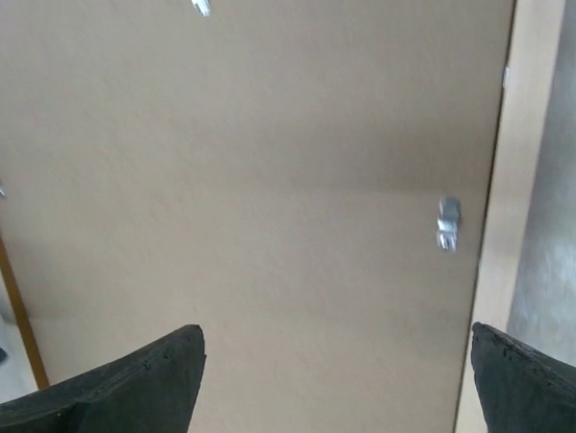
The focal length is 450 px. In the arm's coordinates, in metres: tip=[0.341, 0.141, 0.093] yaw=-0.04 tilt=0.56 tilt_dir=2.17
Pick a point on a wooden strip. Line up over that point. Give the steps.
Wooden strip: at (533, 35)
Going straight down, the gripper lands at: (396, 254)
Gap right in the picture ≈ 0.048 m
Gap up in the picture ≈ 0.094 m
Picture right, in the arm's axes = (cos(yaw), sin(yaw)) = (cos(-0.04), sin(-0.04)) = (0.999, -0.040)
Picture up, in the arm's axes = (-sin(yaw), cos(yaw)) = (0.040, 0.999)
Move = gap right · picture right + gap up · picture up = 0.048 · (0.999, -0.040) + 0.094 · (0.040, 0.999) = (0.052, 0.092) m
Goal = tip + move = (0.341, 0.141) + (0.052, 0.092) = (0.393, 0.233) m
Distance to move = √(0.052² + 0.092²) = 0.106 m
Already lined up (within 0.02 m)? 0.106 ≥ 0.02, so no
